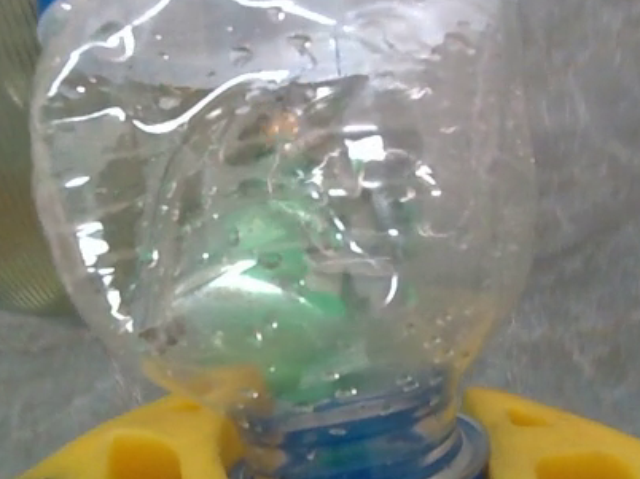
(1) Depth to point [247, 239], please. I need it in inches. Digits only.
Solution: 2.9
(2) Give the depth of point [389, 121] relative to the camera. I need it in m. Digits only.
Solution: 0.078
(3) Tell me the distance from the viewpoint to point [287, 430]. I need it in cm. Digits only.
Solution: 7.2
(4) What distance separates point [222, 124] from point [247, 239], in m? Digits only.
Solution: 0.015
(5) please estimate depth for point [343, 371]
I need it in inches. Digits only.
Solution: 2.8
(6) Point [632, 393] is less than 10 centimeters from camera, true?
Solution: No.
